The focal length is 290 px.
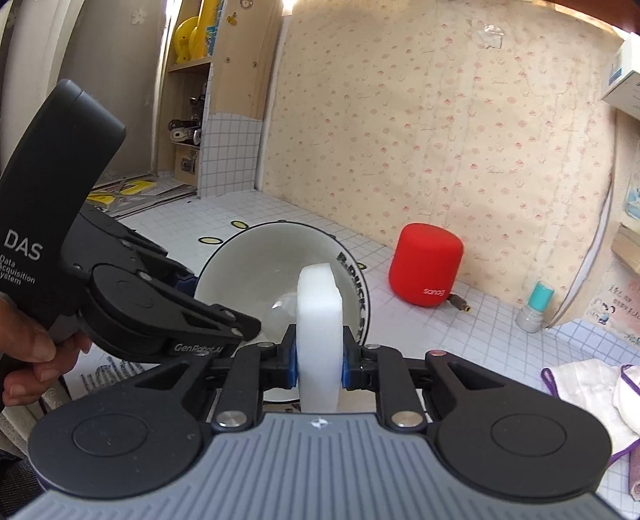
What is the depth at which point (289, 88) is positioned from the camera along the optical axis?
1.575 feet

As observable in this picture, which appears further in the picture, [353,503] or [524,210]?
[524,210]

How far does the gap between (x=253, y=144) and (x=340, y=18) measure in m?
0.30

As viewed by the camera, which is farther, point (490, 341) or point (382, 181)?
point (382, 181)

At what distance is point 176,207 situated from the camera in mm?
456

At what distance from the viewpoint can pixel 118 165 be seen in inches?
20.75

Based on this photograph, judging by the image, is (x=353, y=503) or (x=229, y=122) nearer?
(x=353, y=503)

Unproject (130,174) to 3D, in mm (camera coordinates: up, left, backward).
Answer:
(197, 431, -560)

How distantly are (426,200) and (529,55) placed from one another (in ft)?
0.87

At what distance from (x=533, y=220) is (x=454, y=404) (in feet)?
1.19

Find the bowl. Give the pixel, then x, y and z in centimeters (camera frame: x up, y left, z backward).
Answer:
(257,273), at (-0.8, 4.4, -20.5)

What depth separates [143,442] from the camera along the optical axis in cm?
4.3

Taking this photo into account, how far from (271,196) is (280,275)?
41.3 centimetres

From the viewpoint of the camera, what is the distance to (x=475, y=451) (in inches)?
1.67

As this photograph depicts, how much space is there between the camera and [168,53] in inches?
18.66

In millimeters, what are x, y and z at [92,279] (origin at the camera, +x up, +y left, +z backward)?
(-7, 89, -92)

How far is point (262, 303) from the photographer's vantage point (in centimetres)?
21.1

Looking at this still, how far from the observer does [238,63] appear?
1.429ft
